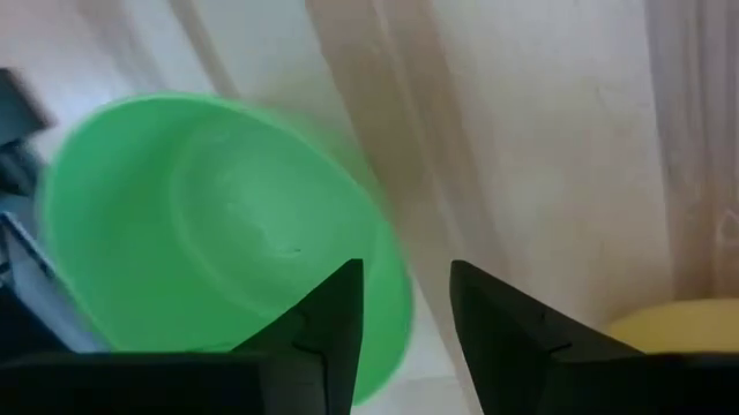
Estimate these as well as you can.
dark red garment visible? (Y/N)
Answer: N
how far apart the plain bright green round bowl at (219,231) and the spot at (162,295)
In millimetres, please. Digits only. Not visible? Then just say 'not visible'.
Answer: 31
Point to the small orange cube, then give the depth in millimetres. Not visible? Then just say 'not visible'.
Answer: not visible
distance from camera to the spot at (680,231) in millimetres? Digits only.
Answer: 123
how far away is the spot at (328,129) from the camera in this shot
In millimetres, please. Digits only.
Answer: 131
